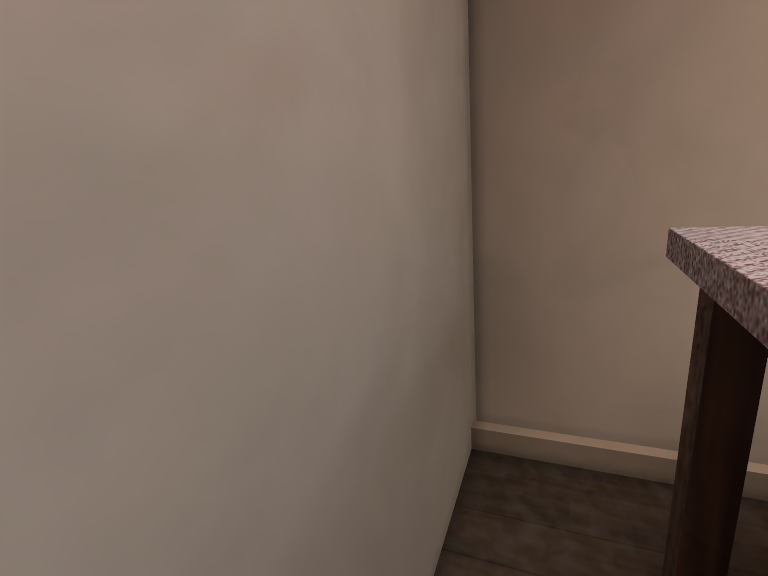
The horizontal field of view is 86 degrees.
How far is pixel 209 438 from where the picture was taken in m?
0.298

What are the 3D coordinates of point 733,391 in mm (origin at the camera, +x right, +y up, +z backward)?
(510, -151, -604)

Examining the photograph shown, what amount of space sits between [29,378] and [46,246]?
0.205ft

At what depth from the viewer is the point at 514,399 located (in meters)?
1.312

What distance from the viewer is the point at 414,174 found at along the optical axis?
27.82 inches

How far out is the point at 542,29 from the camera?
101.5cm

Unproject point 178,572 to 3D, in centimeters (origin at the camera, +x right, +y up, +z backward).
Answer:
(-13.7, -19.0, -27.6)

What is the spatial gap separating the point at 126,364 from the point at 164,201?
3.95 inches

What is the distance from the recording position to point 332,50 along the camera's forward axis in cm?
44.1

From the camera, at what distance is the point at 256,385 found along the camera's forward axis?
344mm

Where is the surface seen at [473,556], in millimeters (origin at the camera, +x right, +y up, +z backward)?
(206, -618, -954)

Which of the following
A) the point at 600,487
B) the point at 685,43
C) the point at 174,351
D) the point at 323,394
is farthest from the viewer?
the point at 600,487

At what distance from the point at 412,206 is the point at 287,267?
37.1cm

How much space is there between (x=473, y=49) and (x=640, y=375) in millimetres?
993

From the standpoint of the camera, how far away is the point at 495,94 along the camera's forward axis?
43.03 inches

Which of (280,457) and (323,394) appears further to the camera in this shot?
(323,394)

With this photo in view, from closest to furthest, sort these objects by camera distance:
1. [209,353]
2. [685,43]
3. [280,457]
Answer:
[209,353] < [280,457] < [685,43]

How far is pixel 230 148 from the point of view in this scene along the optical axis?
30.8 cm

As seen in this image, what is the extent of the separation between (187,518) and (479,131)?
1.105 meters

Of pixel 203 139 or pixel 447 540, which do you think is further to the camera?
pixel 447 540

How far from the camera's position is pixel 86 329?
217 mm

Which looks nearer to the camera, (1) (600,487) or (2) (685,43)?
(2) (685,43)

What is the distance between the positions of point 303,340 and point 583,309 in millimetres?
986
